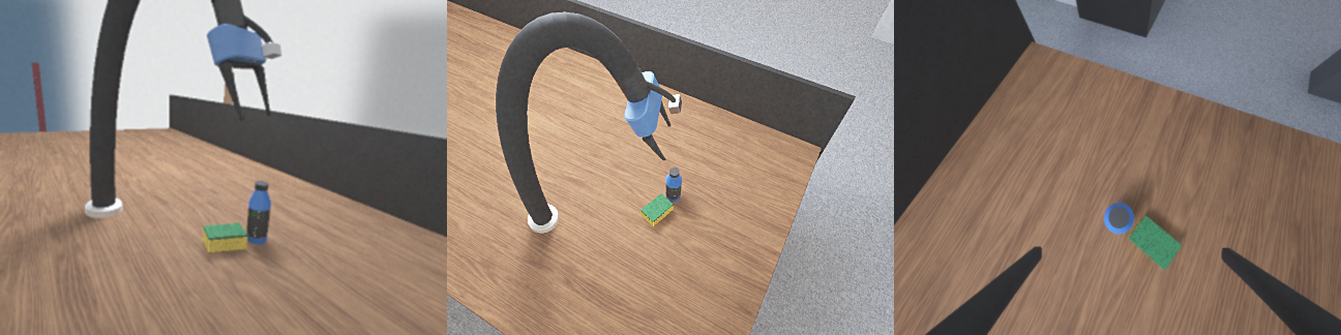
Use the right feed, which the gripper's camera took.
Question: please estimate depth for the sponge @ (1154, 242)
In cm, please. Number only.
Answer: 32.8

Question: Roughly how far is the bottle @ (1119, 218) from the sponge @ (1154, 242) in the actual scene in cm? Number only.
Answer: 12.8

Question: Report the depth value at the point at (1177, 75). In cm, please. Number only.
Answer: 122.6

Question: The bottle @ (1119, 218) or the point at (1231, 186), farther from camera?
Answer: point at (1231, 186)

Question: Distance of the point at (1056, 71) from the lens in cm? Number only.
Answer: 49.1

